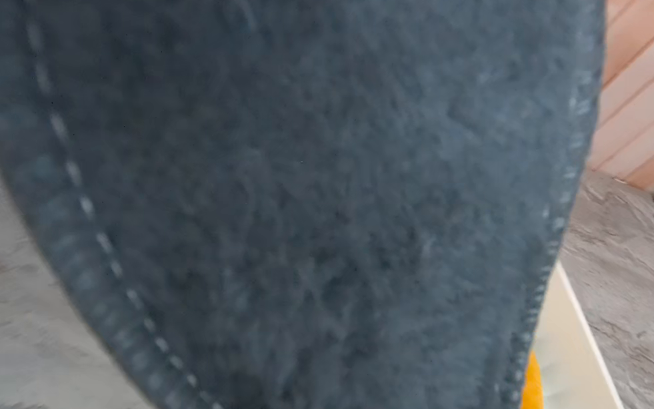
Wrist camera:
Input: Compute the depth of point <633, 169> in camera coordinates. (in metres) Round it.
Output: 0.62 m
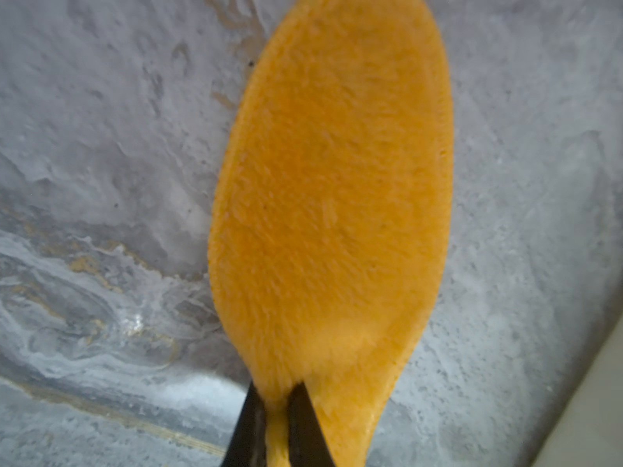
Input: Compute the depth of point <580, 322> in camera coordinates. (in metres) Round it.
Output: 0.12 m
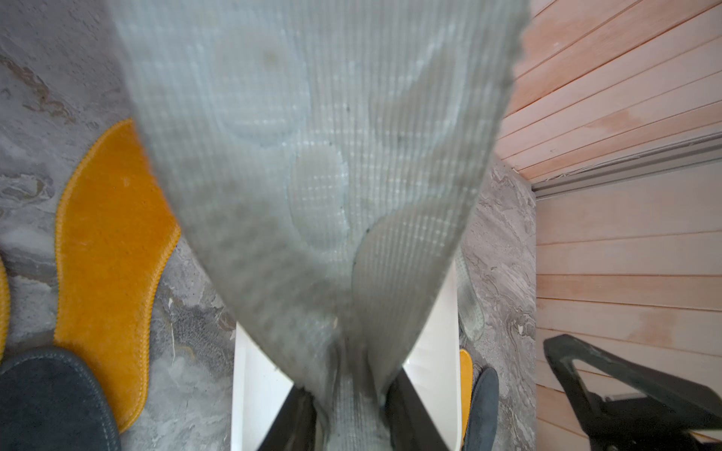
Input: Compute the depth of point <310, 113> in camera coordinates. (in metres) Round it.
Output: 0.06 m
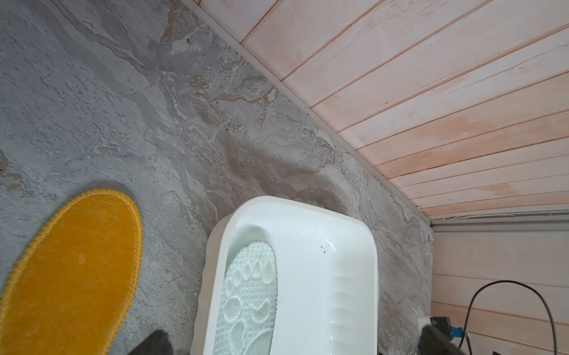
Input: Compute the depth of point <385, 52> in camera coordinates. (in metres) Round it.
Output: 0.33 m
